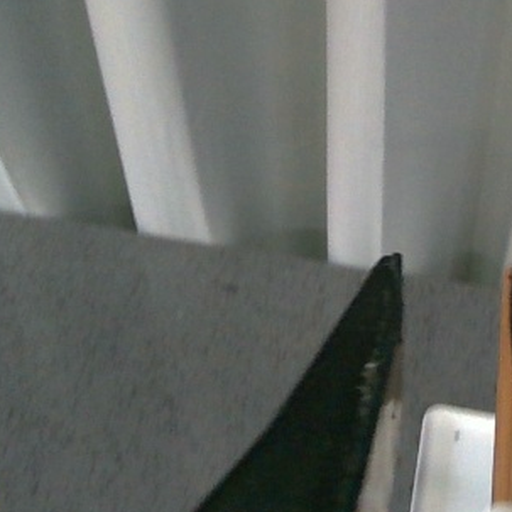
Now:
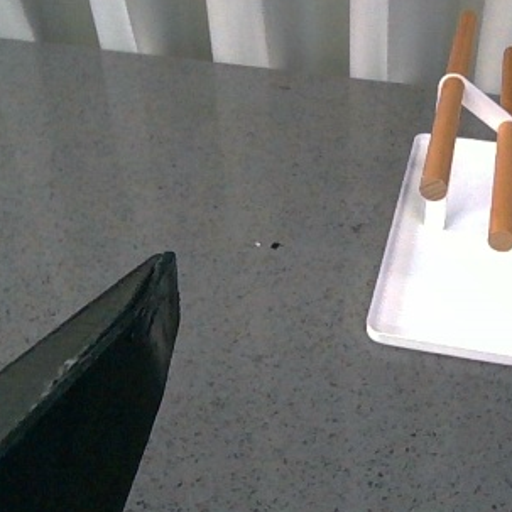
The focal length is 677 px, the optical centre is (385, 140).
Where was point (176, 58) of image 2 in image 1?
[78, 224]
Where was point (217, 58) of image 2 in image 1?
[140, 225]
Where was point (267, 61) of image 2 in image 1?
[208, 235]
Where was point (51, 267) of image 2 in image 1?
out of view
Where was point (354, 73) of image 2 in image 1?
[333, 259]
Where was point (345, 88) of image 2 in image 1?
[320, 289]
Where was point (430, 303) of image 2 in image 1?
out of view
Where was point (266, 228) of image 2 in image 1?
out of view
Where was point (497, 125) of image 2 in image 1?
out of view
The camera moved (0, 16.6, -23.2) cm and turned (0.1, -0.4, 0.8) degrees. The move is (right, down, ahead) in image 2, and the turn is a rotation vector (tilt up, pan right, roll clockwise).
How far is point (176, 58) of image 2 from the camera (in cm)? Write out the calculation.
Same point in image 1: (78, 224)
Lens distortion: small
Without the rotation = (78, 224) rotated by (-0.1, 0.4, -0.8) degrees = (85, 229)
Disparity in y = 229 - 58 = 171 px
Pixels from centre = 229 - 140 = 89 px
Depth = (focal length · move down - pixels from centre · move ahead) / disparity = (677 · 16.6 - 89 · (-23.2)) / 171 = (11238.2 - (-2064.8)) / 171 = 13303 / 171 = 77.8 cm
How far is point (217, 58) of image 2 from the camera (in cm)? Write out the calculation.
Same point in image 1: (140, 225)
Lens distortion: small
Without the rotation = (140, 225) rotated by (-0.1, 0.4, -0.8) degrees = (146, 229)
Disparity in y = 229 - 58 = 171 px
Pixels from centre = 229 - 140 = 89 px
Depth = (focal length · move down - pixels from centre · move ahead) / disparity = (677 · 16.6 - 89 · (-23.2)) / 171 = (11238.2 - (-2064.8)) / 171 = 13303 / 171 = 77.8 cm
